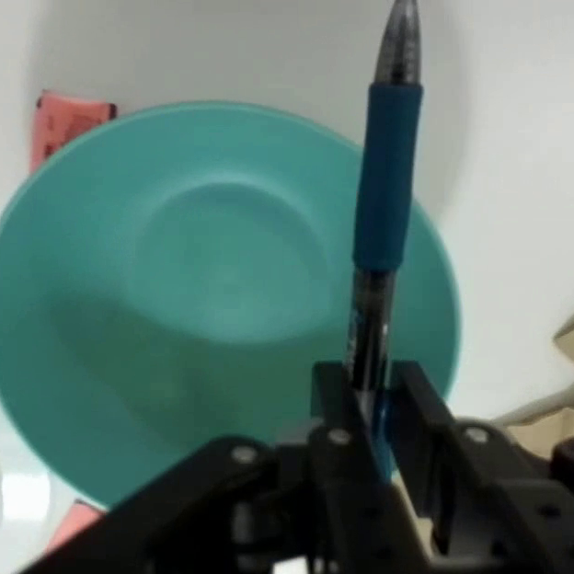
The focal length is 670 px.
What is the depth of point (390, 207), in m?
0.145
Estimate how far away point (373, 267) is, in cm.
15.0
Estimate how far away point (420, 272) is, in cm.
23.7
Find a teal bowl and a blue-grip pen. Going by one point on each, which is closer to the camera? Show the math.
Teal bowl: pixel (166, 279), depth ≈ 29.3 cm
Blue-grip pen: pixel (396, 90), depth ≈ 13.8 cm
Comparison: 13.8 < 29.3
Answer: blue-grip pen
